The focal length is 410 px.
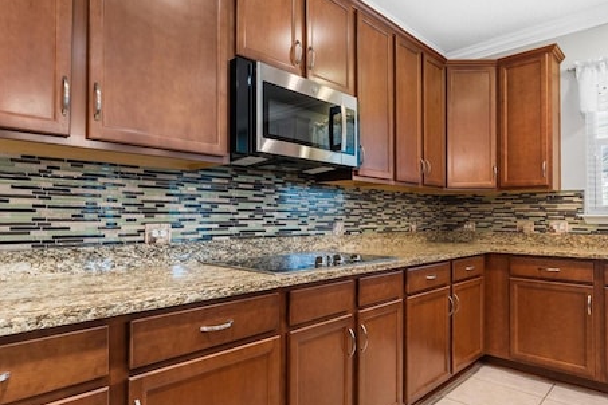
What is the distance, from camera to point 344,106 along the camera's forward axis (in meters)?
2.17

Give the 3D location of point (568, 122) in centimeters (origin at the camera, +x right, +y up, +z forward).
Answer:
(196, 59, 321)

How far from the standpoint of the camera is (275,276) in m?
1.45

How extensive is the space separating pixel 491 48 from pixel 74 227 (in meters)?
3.43

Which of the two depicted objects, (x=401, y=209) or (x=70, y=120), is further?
(x=401, y=209)

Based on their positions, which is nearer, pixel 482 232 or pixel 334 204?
pixel 334 204

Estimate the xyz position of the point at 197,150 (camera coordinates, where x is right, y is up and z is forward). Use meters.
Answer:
(-0.42, 0.20, 1.58)

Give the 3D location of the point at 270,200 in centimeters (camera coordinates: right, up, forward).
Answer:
(-19, 1, 230)

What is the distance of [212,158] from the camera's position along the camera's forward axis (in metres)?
1.65

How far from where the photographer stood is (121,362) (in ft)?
3.45

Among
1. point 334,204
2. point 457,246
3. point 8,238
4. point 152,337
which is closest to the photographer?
point 152,337

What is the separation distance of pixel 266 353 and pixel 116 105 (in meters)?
1.00

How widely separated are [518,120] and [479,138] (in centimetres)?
29

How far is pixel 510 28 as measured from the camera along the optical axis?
129 inches

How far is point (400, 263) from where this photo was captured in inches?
81.8

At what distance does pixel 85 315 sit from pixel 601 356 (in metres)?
2.91

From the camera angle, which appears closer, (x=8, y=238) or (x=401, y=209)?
(x=8, y=238)

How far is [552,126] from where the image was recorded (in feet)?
10.2

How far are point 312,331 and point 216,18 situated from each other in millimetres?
1320

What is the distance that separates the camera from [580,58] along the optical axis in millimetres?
3158

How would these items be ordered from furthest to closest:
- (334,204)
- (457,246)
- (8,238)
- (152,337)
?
(457,246), (334,204), (8,238), (152,337)

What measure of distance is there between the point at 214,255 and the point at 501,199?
2620 mm

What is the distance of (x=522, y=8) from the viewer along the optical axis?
2971 mm
